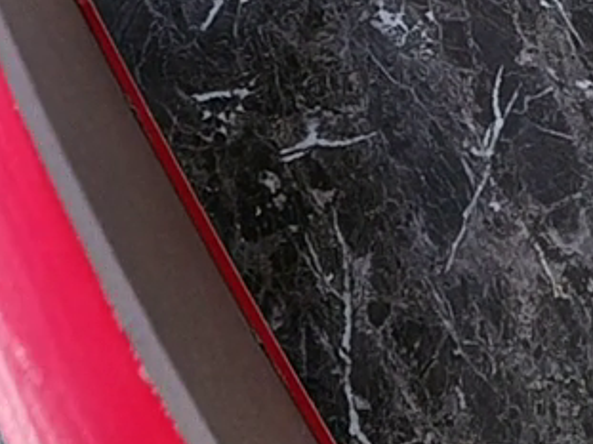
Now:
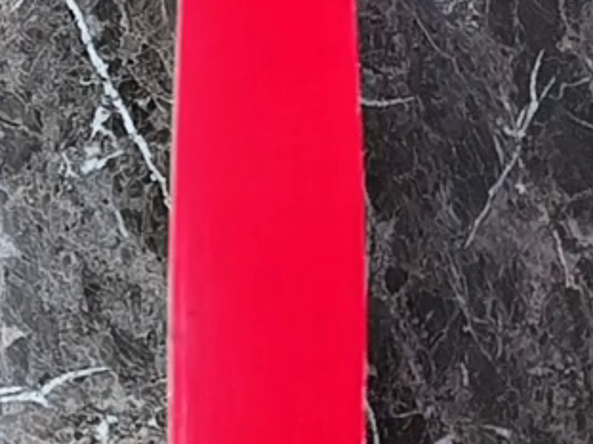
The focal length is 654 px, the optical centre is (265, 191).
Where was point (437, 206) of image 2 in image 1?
[412, 236]
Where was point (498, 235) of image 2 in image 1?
[478, 255]
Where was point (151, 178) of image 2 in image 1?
hidden
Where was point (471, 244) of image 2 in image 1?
[452, 268]
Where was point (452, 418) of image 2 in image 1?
[454, 442]
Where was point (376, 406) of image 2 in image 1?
[375, 439]
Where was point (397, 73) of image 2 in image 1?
[357, 111]
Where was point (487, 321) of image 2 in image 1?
[477, 341]
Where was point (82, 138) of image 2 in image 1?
hidden
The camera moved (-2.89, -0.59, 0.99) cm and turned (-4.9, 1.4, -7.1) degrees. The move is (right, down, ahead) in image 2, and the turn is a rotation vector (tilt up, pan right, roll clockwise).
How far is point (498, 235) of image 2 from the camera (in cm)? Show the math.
Match in image 1: (478, 255)
Lens distortion: too large to triangulate
Depth by eye ≈ 42.9 cm
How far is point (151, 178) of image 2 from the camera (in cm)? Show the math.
Match in image 1: hidden, so can't triangulate
Depth by eye ≈ 39.8 cm
